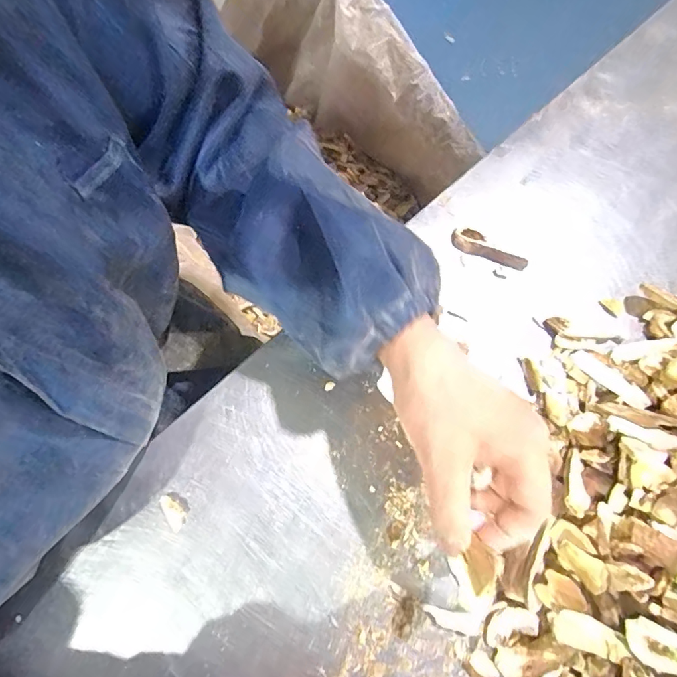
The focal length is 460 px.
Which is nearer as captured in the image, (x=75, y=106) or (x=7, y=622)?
(x=75, y=106)

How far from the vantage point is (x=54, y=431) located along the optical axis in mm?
233

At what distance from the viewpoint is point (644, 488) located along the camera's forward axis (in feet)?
0.937

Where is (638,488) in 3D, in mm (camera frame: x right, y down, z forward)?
(189, 94, 288)

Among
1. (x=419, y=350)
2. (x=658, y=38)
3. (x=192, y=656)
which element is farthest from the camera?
(x=658, y=38)

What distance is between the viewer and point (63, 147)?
199mm

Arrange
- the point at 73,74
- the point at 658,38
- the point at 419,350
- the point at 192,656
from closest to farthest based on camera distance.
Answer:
the point at 73,74, the point at 419,350, the point at 192,656, the point at 658,38

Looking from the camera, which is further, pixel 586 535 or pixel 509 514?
pixel 586 535

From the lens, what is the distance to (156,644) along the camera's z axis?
27.4 cm

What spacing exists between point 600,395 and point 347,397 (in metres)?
0.186

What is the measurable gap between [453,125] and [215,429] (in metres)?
0.496

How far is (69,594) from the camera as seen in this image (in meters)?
0.280

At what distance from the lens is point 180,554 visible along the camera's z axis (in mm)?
293

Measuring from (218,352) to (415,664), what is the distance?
0.896 ft

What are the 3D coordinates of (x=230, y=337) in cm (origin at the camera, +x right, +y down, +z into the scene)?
(-10.0, -0.1, 42.4)

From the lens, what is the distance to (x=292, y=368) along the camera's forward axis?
34.0 cm

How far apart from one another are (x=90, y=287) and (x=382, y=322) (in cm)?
14.1

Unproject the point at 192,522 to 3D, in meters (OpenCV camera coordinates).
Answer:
(-0.096, 0.120, 0.300)

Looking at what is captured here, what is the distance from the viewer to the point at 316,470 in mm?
317

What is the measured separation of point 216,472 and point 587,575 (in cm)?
24.2

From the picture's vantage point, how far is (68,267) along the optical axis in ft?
0.649

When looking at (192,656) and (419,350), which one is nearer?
(419,350)

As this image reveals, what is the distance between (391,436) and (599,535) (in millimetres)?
139
